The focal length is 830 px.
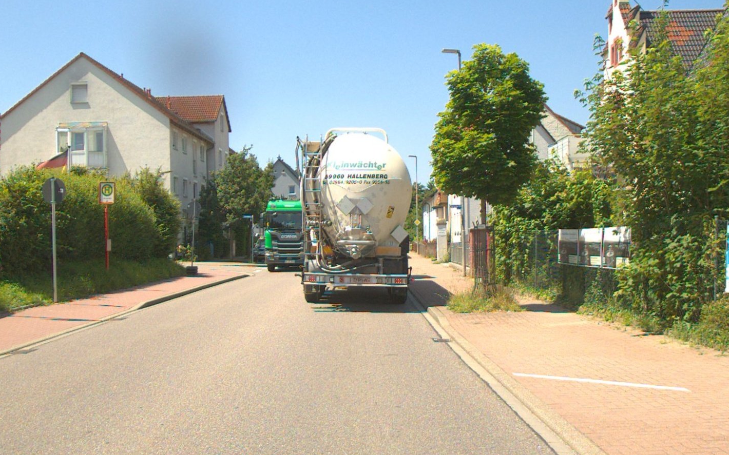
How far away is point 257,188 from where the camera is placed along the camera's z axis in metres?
59.3

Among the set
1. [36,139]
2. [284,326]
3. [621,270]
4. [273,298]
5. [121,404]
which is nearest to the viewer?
[121,404]

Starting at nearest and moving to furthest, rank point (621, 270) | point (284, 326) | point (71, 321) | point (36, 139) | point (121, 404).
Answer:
point (121, 404) → point (621, 270) → point (284, 326) → point (71, 321) → point (36, 139)

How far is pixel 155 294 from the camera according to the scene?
2305cm

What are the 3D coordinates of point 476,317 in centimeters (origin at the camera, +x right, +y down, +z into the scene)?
(214, 164, 1586)

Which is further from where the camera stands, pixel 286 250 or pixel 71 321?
pixel 286 250

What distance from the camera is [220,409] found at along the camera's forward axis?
7588 millimetres

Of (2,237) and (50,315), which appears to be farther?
(2,237)

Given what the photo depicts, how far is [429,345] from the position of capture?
12625mm

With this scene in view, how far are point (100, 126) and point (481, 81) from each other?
3845 cm

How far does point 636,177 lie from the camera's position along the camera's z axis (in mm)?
12587

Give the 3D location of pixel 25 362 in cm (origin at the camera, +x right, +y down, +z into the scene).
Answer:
(-452, 172, 1092)

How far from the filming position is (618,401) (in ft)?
25.9

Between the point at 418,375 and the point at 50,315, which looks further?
the point at 50,315

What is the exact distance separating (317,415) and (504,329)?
7371 mm

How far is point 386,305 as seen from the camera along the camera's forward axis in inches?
780

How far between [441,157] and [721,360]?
28.0 ft

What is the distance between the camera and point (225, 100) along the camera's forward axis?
64.4 meters

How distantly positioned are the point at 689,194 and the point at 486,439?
22.4ft

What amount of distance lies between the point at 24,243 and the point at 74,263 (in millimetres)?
2640

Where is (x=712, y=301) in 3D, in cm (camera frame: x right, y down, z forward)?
(474, 96, 1143)

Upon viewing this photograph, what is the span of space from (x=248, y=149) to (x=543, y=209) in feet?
109

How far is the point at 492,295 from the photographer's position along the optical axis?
17.3 meters
